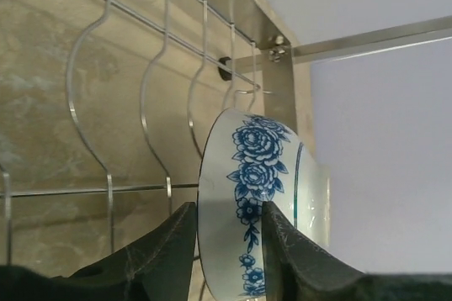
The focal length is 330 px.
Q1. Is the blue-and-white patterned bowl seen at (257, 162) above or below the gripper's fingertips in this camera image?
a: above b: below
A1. a

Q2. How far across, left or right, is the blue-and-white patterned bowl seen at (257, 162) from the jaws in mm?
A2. Right: 13 millimeters

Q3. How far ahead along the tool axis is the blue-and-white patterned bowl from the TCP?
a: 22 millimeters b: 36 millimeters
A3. a

